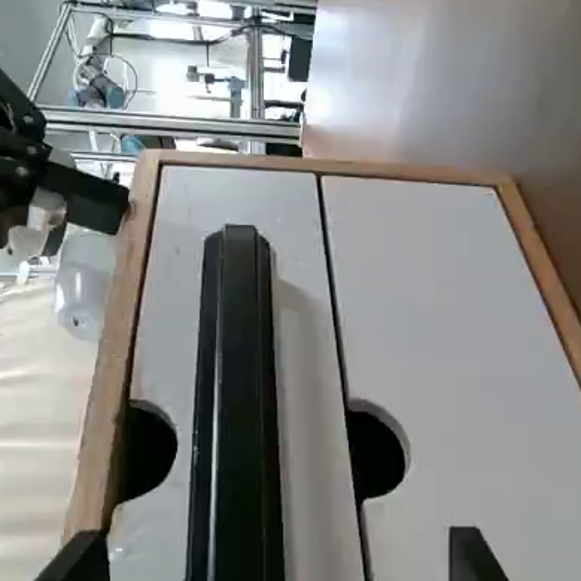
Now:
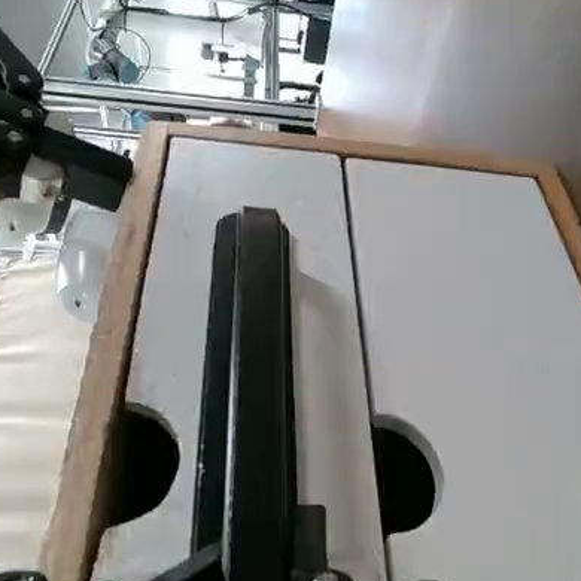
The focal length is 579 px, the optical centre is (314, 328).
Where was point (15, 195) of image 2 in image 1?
[23, 224]
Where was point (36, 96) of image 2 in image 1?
[40, 134]
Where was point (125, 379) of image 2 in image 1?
[130, 378]
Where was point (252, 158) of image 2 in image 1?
[236, 181]
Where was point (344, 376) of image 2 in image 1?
[322, 371]
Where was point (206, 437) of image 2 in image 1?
[200, 424]
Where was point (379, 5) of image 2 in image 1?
[356, 29]
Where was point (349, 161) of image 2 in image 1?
[325, 179]
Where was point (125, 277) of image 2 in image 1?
[125, 292]
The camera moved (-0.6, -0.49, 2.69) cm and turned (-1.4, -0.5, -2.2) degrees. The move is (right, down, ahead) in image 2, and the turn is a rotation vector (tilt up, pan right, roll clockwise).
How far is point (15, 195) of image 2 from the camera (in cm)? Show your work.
In image 1: (23, 224)
Lens distortion: small
With the camera's turn undone = (23, 224) rotated by (1.4, 0.5, 2.2) degrees = (32, 199)
Shift in x = 32 - 15 = 17 px
Pixels from centre = 32 - 314 = -282 px
Depth = (focal length * move right - pixels from centre * move ahead) / shift = (579 * (-0.6) - (-282) * 2.69) / 17 = (-347.4 - (-758.58)) / 17 = 411.18 / 17 = 24.2 cm
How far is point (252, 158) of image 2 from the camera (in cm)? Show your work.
In image 1: (236, 181)
Lens distortion: small
With the camera's turn undone = (236, 181) rotated by (1.4, 0.5, 2.2) degrees = (247, 163)
Shift in x = 247 - 252 = -5 px, too small to triangulate
Estimated depth ≈ 27.1 cm
